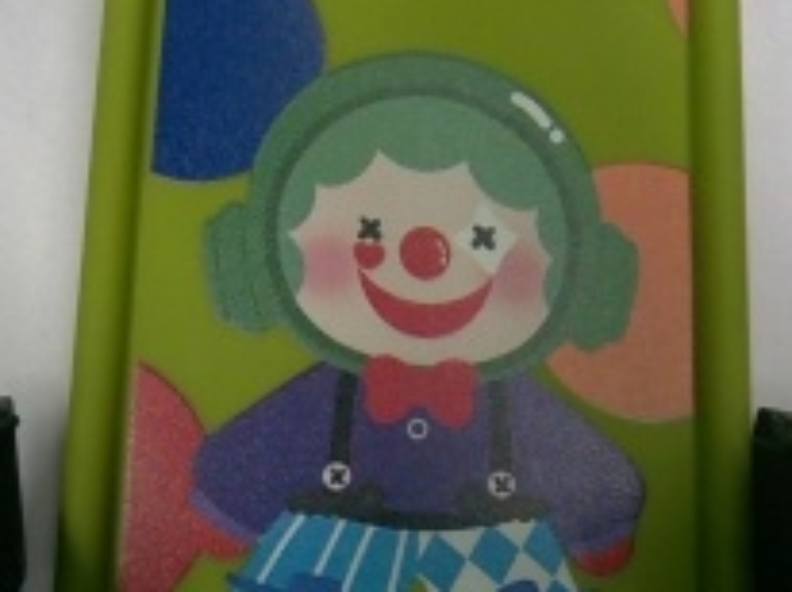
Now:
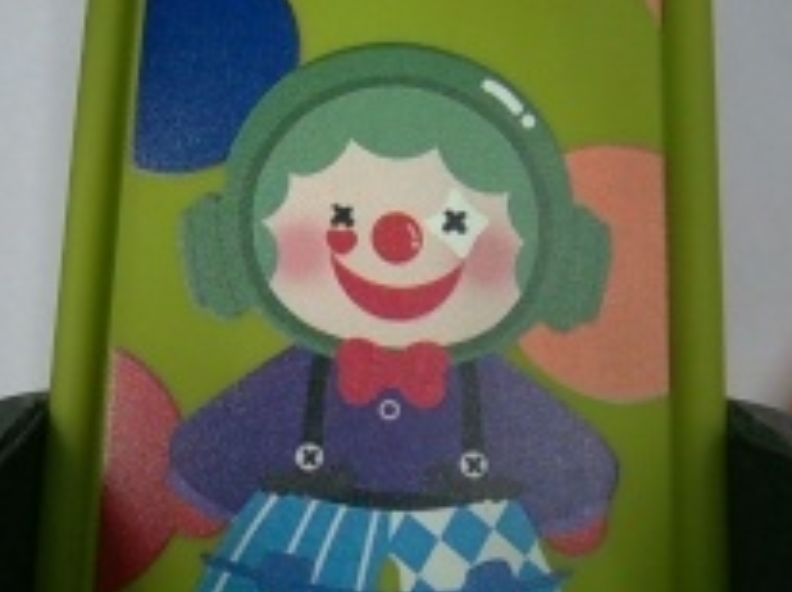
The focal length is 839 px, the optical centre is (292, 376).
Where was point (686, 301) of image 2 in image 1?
moved
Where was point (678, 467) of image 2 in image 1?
moved
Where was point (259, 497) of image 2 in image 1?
moved
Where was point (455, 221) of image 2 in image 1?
moved
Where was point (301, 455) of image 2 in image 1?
moved
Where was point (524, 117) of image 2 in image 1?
moved
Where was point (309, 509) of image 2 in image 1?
moved
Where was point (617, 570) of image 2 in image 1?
moved
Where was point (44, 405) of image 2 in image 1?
on the gripper
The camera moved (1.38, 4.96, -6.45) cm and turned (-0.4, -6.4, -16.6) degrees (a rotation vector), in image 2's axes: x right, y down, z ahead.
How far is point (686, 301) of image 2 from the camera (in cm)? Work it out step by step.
Match in image 1: it moved, so can't triangulate
Depth by eye ≈ 8.2 cm
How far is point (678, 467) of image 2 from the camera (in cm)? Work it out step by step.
Match in image 1: it moved, so can't triangulate
Depth by eye ≈ 8.0 cm
